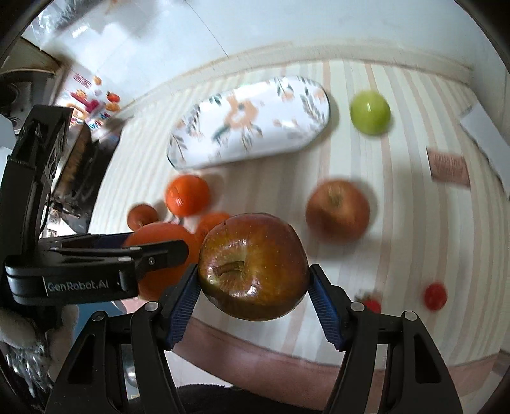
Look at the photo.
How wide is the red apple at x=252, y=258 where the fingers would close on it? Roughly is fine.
Roughly 0.06m.

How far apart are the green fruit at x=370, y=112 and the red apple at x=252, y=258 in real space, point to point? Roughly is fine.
Roughly 0.21m.

